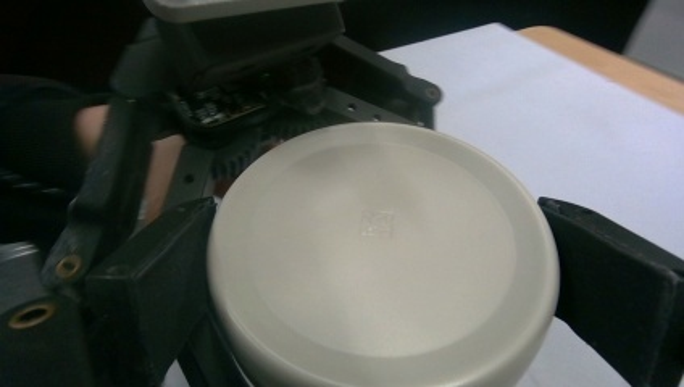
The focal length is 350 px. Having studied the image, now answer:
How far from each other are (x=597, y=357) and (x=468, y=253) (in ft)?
0.637

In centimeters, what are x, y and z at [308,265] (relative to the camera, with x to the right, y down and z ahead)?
(-0.7, 1.5, 7.3)

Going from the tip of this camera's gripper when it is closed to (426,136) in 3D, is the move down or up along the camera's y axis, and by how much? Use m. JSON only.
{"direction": "up", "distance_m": 0.022}

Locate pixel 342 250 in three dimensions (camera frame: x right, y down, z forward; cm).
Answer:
(0.0, 1.2, 7.5)

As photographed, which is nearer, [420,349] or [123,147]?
[420,349]

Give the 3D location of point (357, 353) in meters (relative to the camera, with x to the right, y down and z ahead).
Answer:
(0.003, 0.028, 0.062)

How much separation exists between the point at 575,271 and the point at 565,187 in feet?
0.860

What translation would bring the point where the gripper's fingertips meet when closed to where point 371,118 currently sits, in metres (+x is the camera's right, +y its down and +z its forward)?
(0.002, -0.033, 0.011)

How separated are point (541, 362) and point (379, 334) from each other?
0.190 m

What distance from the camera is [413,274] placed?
0.234 ft

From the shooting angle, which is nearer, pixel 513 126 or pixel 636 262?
pixel 636 262

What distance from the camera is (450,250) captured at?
7.5cm

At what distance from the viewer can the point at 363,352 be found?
2.43 inches

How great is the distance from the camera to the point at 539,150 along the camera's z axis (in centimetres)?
33.0

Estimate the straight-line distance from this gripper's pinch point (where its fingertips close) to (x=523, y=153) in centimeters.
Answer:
27.4

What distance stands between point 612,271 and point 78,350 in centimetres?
9.0

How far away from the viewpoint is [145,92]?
101 mm

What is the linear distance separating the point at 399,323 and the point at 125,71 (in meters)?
0.102

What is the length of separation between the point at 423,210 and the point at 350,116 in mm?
52

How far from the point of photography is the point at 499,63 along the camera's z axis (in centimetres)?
44.7

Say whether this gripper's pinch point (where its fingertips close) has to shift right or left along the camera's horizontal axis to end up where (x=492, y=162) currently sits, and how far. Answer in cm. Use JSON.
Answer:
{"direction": "right", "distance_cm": 3.0}

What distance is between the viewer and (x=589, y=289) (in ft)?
0.235

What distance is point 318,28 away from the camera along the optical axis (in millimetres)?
89

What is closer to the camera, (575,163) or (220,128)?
(220,128)

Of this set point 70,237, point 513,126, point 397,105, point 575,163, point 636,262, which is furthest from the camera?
point 513,126

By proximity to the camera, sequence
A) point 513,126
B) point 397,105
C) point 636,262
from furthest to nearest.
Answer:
point 513,126, point 397,105, point 636,262

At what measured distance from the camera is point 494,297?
68 millimetres
